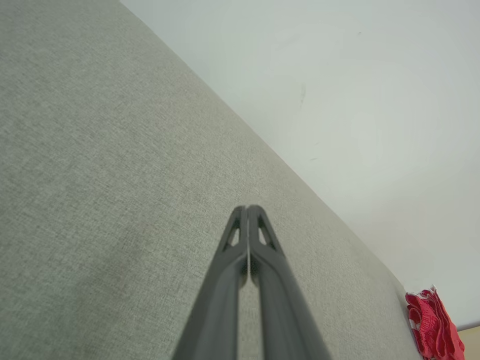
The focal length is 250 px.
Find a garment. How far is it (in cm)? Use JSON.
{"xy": [435, 327], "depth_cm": 42.1}
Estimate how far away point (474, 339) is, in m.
1.027
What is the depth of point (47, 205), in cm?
12.9
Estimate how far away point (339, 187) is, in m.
0.724
